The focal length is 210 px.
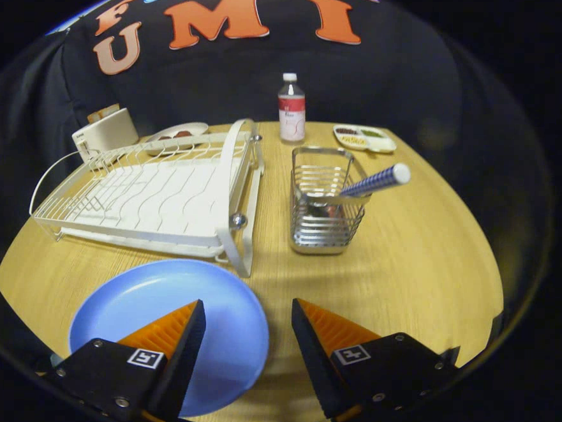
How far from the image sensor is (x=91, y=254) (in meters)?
0.21

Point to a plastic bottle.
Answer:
(291, 108)

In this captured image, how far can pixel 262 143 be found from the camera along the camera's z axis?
473 mm

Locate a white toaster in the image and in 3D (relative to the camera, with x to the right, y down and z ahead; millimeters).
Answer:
(106, 133), at (-459, -258, 381)

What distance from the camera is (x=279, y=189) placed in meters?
0.33

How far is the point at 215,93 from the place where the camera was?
0.56 metres

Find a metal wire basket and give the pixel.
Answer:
(325, 205)

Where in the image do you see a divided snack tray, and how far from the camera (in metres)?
(364,137), 0.468 metres

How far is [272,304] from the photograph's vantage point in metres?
0.18

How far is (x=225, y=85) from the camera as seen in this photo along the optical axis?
0.54m

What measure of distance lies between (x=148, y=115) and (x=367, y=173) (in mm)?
775

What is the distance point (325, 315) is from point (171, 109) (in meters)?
0.81

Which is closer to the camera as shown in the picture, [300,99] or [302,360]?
[302,360]

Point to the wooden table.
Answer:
(423, 269)

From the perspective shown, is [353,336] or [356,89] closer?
[353,336]

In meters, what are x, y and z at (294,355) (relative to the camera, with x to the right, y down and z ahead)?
(0.019, 0.142, 0.140)

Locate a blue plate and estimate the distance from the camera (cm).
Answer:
[149,307], 15.4 cm

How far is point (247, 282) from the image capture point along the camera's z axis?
7.94 inches

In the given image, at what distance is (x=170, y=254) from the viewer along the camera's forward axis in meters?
0.22

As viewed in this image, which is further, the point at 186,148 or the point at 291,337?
the point at 186,148

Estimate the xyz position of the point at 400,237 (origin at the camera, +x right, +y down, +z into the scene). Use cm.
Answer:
(16.4, 3.7, 24.8)

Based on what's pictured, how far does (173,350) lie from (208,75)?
2.432 feet

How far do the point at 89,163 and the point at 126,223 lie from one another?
0.22 meters
